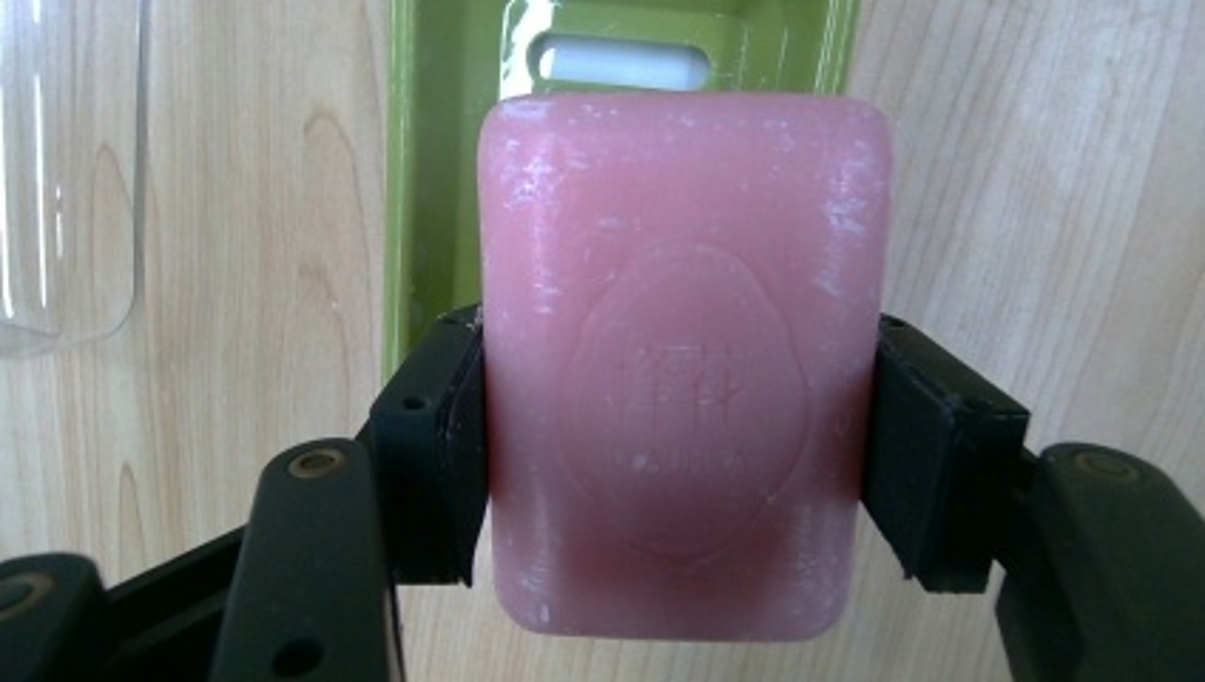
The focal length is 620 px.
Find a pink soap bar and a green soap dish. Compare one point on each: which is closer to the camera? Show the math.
Pink soap bar: at (683, 208), depth: about 7.0 cm
Green soap dish: at (484, 49), depth: about 14.7 cm
Comparison: 7.0 < 14.7
Closer: pink soap bar
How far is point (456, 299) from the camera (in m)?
0.161
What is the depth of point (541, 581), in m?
0.081
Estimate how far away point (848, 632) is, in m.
0.189
